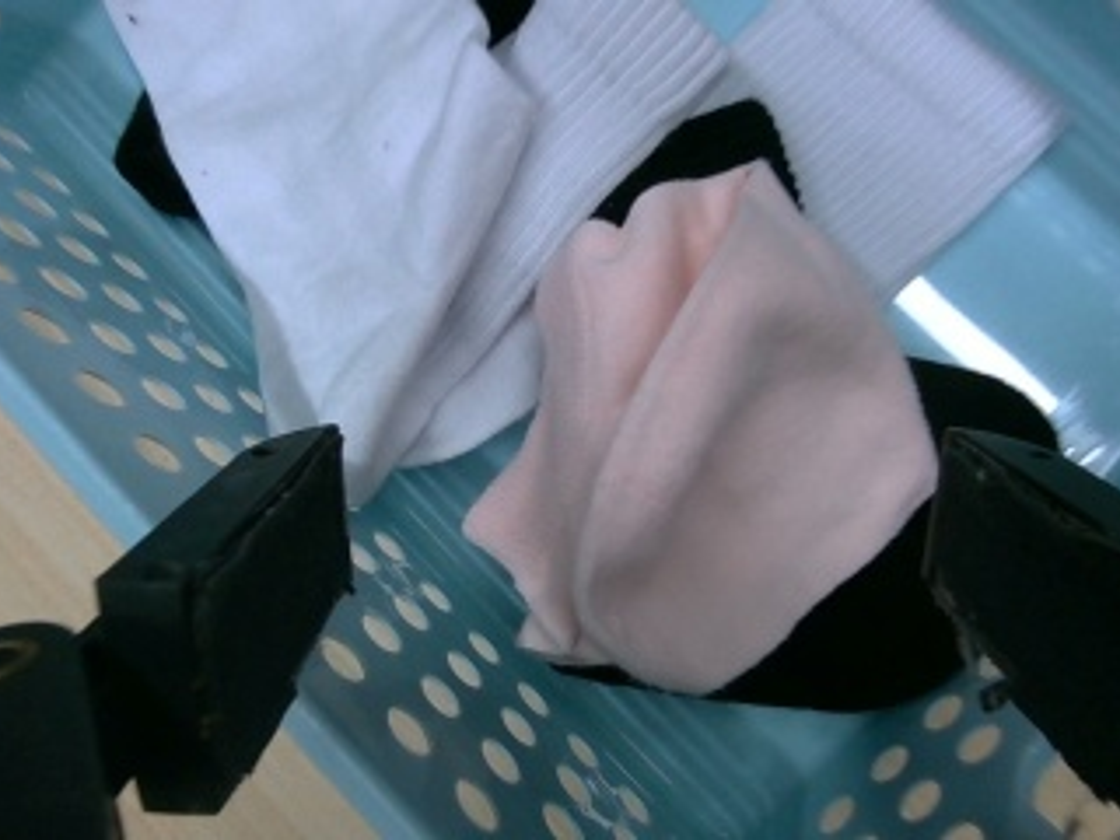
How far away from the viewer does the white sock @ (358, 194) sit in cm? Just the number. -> 16
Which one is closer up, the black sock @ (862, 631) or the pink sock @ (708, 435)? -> pink sock
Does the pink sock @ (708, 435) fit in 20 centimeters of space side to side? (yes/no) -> yes
